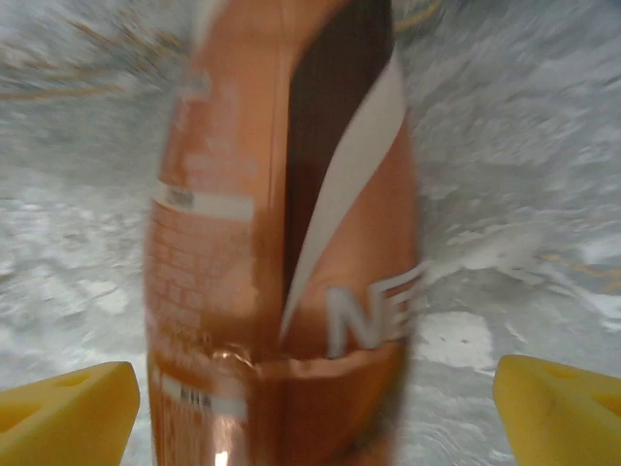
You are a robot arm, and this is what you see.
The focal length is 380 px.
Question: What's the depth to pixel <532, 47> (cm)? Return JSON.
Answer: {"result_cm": 9}

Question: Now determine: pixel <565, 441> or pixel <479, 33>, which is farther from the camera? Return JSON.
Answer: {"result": "pixel <479, 33>"}

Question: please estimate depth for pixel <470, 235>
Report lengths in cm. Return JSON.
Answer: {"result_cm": 11}

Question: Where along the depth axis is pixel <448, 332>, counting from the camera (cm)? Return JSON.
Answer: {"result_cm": 12}

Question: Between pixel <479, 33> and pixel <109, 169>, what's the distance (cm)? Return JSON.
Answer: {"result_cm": 11}

